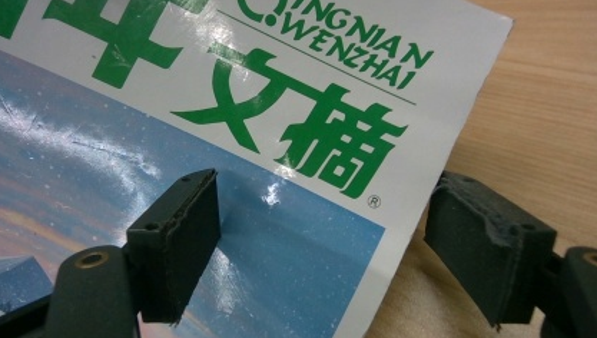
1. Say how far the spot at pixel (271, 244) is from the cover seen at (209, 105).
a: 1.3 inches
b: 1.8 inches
b
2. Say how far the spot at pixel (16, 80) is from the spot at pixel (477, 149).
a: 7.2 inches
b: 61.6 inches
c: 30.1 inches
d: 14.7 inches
a
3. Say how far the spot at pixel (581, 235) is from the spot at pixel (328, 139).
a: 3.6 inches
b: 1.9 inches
a
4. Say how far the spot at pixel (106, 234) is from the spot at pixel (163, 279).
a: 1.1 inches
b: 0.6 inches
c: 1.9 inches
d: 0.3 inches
c
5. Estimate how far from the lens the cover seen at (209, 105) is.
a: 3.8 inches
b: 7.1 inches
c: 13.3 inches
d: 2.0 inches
a
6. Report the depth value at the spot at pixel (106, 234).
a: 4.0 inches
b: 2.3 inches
a
